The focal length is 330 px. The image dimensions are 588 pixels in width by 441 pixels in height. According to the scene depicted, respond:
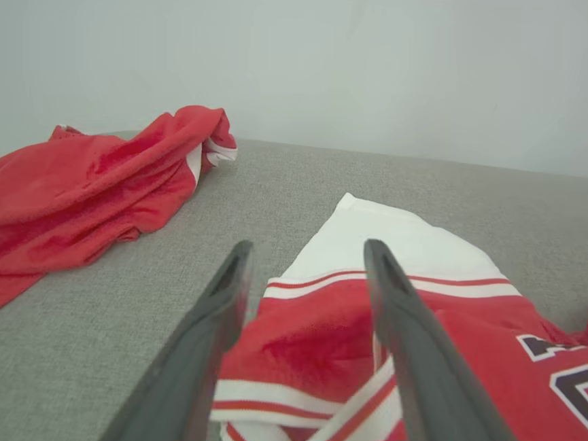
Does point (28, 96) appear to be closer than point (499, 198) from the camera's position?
No

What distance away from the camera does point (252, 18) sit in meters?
0.463

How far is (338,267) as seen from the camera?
0.213 meters

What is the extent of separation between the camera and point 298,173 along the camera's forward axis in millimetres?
341

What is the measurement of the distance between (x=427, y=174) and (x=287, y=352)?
0.290m

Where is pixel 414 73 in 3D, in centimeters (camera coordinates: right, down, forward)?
(17.6, -21.4, 48.3)

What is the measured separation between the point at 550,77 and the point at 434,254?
437mm

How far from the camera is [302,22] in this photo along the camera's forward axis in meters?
0.461

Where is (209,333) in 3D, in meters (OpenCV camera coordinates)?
(-0.019, 0.026, 0.073)

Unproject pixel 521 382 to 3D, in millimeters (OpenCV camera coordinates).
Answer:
(100, 71, 133)

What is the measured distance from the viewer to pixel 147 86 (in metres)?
0.525

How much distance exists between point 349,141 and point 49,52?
47.9cm

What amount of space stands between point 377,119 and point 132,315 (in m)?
0.455

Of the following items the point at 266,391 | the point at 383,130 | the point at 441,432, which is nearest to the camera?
the point at 441,432

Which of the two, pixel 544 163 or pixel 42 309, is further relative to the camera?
pixel 544 163

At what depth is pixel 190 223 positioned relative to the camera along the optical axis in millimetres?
264

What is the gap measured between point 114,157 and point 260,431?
23.0cm

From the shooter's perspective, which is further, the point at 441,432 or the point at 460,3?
the point at 460,3

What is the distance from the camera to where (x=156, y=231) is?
0.254 metres

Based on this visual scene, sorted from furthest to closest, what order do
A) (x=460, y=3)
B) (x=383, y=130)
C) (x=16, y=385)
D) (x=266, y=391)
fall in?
(x=383, y=130) → (x=460, y=3) → (x=16, y=385) → (x=266, y=391)

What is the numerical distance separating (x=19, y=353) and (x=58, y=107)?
51.7cm

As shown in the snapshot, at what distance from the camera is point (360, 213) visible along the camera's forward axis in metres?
0.276

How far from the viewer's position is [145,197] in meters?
0.254
